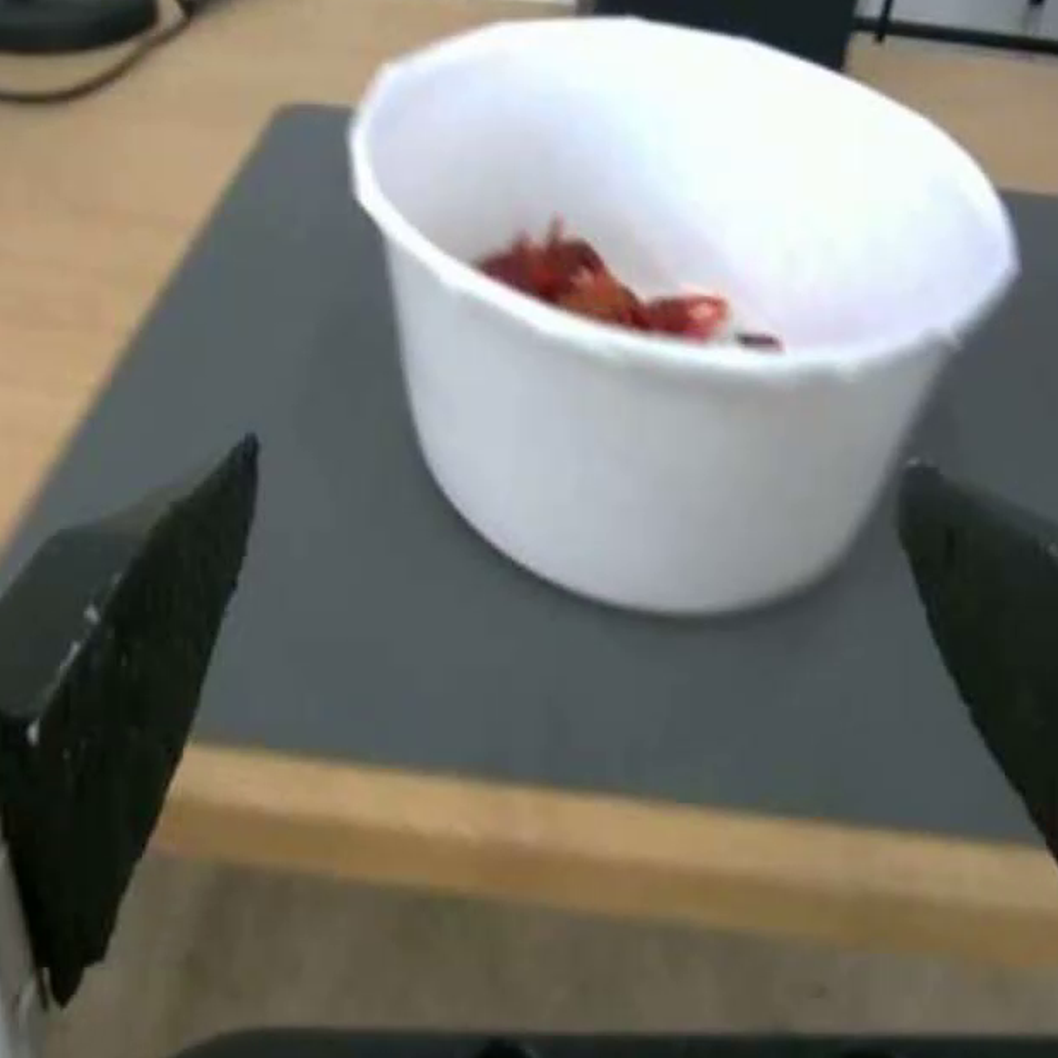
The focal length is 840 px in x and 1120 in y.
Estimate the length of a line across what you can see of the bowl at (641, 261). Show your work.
Real size ≈ 22.4 cm
Edge pixels: (477, 530), (772, 50)
Size in pixels = sqrt((772 - 477)^2 + (530 - 50)^2) = 563 px
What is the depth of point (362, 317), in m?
0.395
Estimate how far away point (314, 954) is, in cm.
102.2
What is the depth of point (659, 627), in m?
0.283
